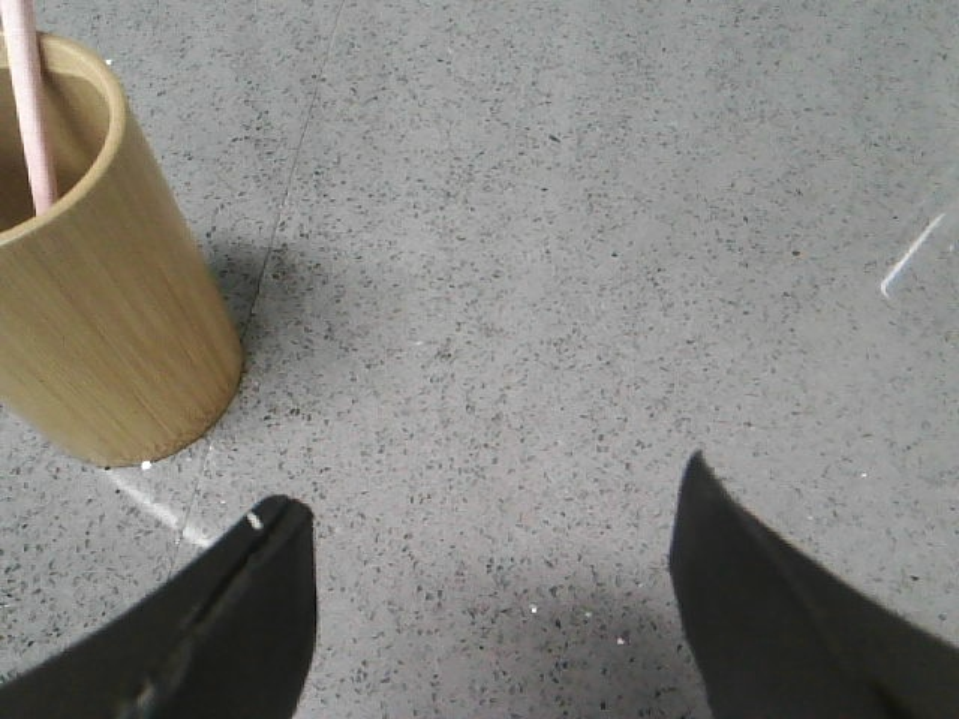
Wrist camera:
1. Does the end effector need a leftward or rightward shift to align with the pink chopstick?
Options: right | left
left
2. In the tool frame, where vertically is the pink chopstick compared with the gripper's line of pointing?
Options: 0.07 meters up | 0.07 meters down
0.07 meters up
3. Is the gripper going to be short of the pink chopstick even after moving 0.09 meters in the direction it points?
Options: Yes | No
Yes
